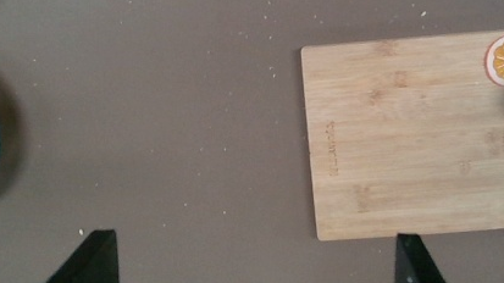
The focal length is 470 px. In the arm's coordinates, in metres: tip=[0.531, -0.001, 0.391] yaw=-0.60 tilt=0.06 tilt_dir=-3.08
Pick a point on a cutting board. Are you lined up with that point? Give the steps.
Cutting board: pixel (409, 146)
Going straight down, the gripper lands at: (296, 71)
Error right in the picture ≈ 0.130 m
Error up in the picture ≈ -0.088 m
Picture right, in the arm's axes = (cos(yaw), sin(yaw)) = (cos(-0.60), sin(-0.60)) = (0.825, -0.565)
Picture up, in the arm's axes = (-sin(yaw), cos(yaw)) = (0.565, 0.825)
Move = error right * picture right + error up * picture up = 0.130 * (0.825, -0.565) + (-0.088) * (0.565, 0.825) = (0.058, -0.146) m
New position = tip + move = (0.531, -0.001) + (0.058, -0.146) = (0.589, -0.147) m
Length of the move = sqrt(0.058^2 + (-0.146)^2) = 0.157 m
Lined up (within 0.02 m)? 0.157 >= 0.02, so no
